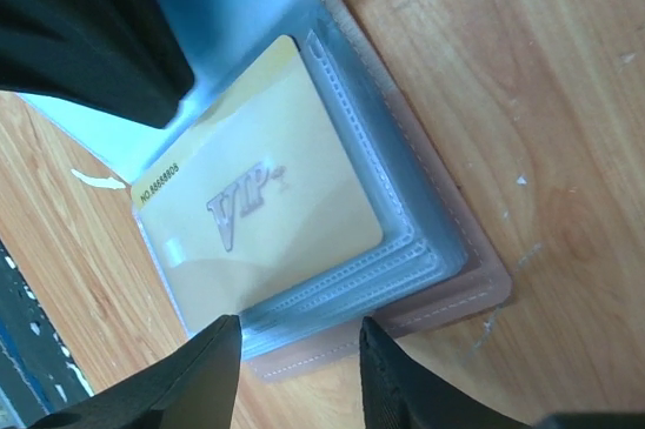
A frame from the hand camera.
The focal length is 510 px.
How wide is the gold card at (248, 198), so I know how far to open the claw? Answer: About 0.05 meters.
